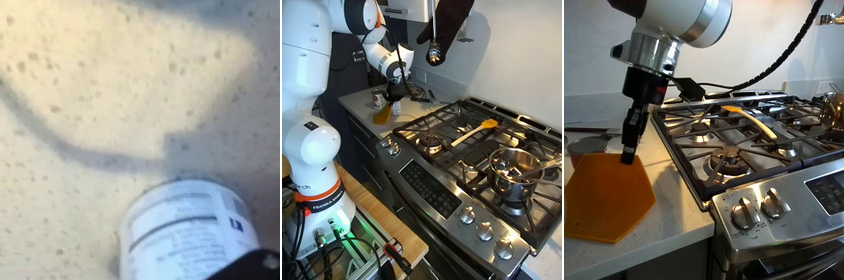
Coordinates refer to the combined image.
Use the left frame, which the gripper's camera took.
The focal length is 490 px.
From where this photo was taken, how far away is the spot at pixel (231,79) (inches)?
The camera is 9.1 inches from the spot at pixel (231,79).

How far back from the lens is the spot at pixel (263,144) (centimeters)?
I'd estimate 25.4 centimeters.

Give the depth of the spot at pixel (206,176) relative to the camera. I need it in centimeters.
Around 26.3 centimeters.

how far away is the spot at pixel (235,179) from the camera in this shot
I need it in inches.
Estimated at 10.4 inches.

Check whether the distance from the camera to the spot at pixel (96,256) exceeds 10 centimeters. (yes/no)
Yes

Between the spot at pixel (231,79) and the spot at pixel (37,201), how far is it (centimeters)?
That's roughly 11.6 centimeters.

